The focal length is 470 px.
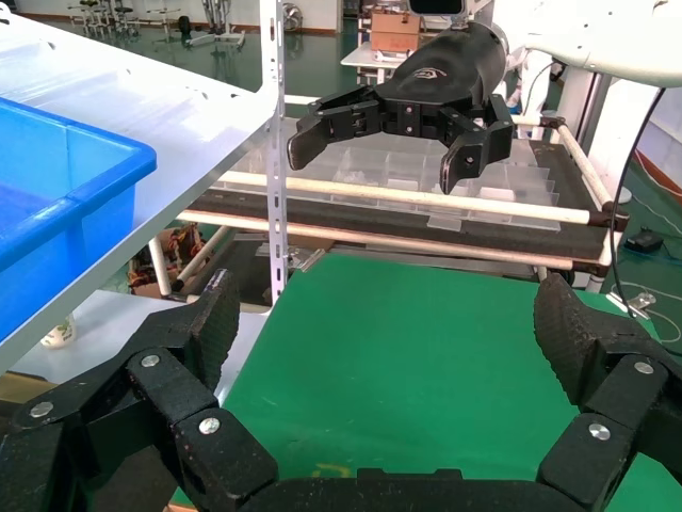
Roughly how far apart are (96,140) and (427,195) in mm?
721

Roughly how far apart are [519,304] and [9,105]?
0.699 m

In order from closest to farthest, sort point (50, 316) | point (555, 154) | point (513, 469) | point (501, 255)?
point (50, 316)
point (513, 469)
point (501, 255)
point (555, 154)

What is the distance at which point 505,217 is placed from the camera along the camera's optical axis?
3.313ft

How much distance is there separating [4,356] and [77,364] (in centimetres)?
56.7

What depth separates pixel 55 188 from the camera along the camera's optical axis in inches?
14.85

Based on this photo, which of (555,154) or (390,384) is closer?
(390,384)

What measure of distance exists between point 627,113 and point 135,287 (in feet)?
5.918

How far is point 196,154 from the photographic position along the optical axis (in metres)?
0.500

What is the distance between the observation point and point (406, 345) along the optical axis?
668 mm

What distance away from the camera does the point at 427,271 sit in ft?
2.713

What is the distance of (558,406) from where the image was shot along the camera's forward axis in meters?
0.582

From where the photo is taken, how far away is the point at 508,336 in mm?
688

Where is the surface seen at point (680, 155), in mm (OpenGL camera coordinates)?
(2291, 680, -2996)

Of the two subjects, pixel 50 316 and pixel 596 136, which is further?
pixel 596 136

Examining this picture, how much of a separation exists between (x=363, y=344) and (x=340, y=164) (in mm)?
622

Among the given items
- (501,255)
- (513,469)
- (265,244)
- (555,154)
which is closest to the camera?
(513,469)

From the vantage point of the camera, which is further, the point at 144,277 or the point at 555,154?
the point at 144,277

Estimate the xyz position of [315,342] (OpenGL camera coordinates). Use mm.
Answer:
(-35, -125, -670)

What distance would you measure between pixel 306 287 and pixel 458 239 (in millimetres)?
392

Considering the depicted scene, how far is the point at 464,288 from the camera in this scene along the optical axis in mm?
786

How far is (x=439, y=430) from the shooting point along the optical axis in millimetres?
550

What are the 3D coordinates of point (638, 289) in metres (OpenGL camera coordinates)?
(1.503, -0.170, -2.247)
